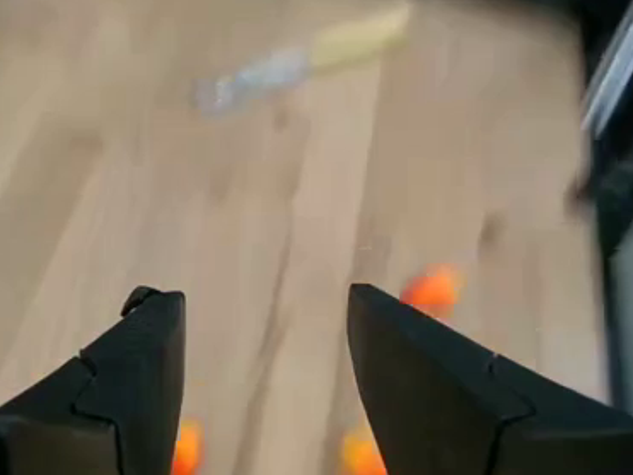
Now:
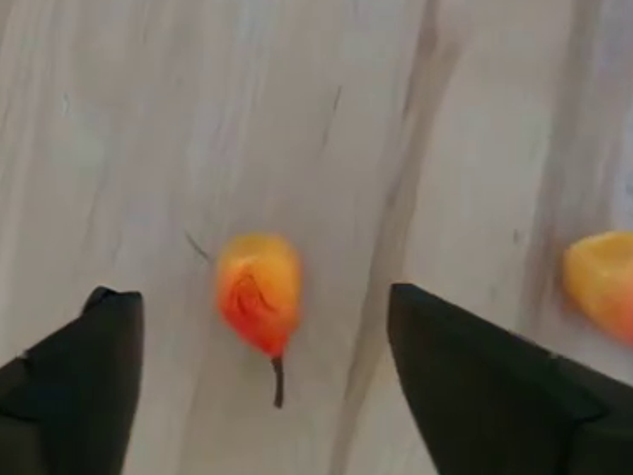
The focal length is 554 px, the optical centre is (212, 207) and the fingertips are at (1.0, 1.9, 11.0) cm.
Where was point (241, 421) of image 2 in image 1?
out of view
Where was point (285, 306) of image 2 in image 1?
[191, 464]
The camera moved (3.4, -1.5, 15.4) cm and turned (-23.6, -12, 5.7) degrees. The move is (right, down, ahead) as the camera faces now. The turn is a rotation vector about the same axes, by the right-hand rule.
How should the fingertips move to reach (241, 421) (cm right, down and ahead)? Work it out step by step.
In image 1: out of view, so can't triangulate
Depth ≈ 17.5 cm
Right of the camera = (x − centre x) × depth / focal length = (241 − 212) × 17.5 / 554 = 0.9 cm
Down from the camera = (y − centre y) × depth / focal length = (421 − 207) × 17.5 / 554 = 6.8 cm
Offset = (right, down, depth) − fingertips = (0.9, 6.8, 17.5) − (1.0, 1.9, 11.0) = (-0.1, 4.9, 6.5) cm
Between the fingers? no
